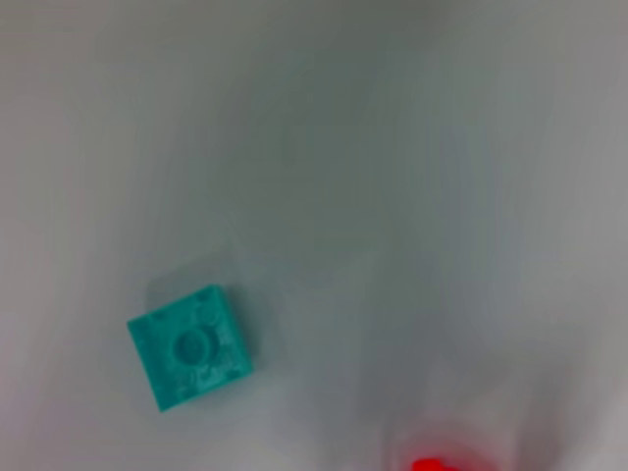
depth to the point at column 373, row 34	21.1 centimetres
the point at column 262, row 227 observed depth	20.8 centimetres
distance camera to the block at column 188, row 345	19.9 centimetres
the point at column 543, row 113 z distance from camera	20.2 centimetres
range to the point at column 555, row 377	19.4 centimetres
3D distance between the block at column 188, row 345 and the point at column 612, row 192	14.9 centimetres
